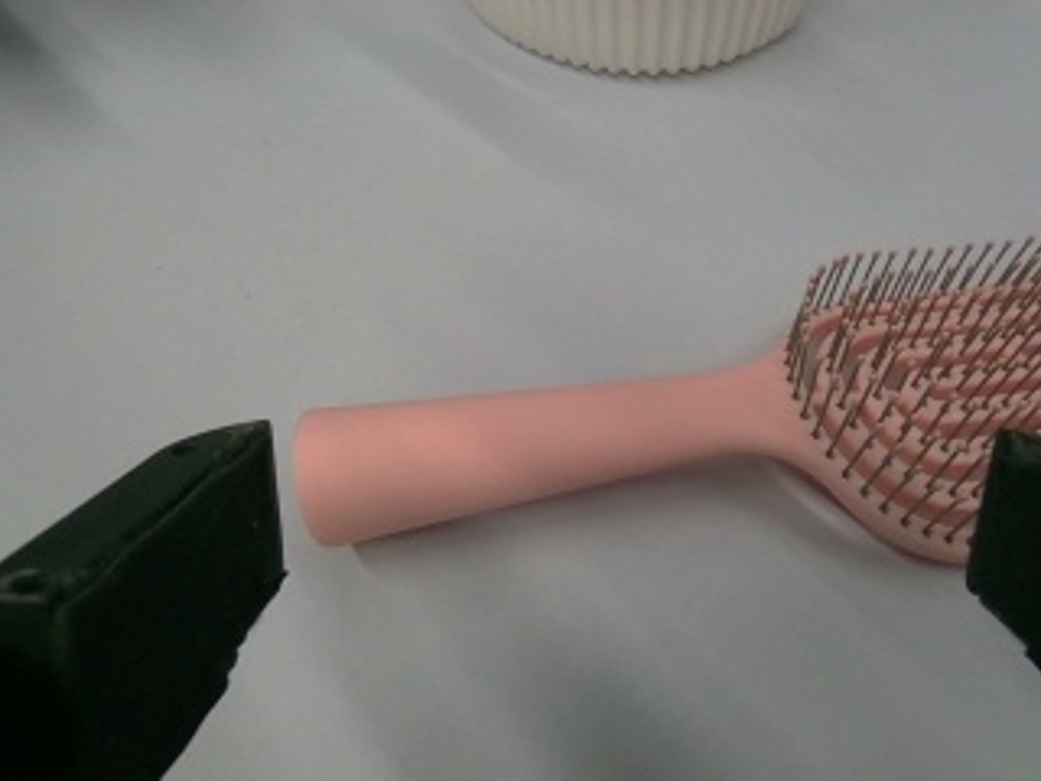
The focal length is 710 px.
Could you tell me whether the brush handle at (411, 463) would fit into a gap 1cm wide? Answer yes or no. no
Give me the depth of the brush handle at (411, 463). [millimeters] roughly 145mm
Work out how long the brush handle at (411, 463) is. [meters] roughly 0.101m
